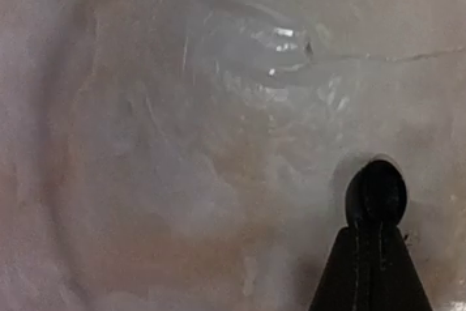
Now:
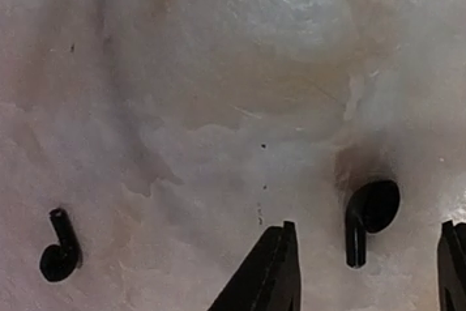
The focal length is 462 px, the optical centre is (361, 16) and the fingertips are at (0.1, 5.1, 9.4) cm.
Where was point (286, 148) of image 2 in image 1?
out of view
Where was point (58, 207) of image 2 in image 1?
out of view
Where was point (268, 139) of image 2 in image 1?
[175, 309]
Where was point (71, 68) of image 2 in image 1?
out of view
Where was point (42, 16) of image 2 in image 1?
out of view
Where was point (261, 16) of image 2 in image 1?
[152, 194]
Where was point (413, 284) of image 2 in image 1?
out of view
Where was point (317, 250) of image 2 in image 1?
out of view
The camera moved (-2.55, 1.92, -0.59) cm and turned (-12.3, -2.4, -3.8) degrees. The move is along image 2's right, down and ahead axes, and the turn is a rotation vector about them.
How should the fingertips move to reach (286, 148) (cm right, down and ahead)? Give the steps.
Match in image 1: out of view, so can't triangulate
Estimated depth ≈ 12.7 cm
Right of the camera ≈ -2.2 cm
Down from the camera ≈ 3.8 cm
From the fingertips = (right, down, depth) − fingertips = (-2.2, 3.8, 12.7) − (0.1, 5.1, 9.4) = (-2.3, -1.3, 3.3) cm
Is that point where the fingertips would close? no
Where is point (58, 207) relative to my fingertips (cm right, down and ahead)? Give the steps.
Match in image 1: out of view, so can't triangulate
Estimated depth ≈ 14.5 cm
Right of the camera ≈ -12.1 cm
Down from the camera ≈ 7.6 cm
From the fingertips = (right, down, depth) − fingertips = (-12.1, 7.6, 14.5) − (0.1, 5.1, 9.4) = (-12.2, 2.5, 5.1) cm
Is that point where the fingertips would close? no
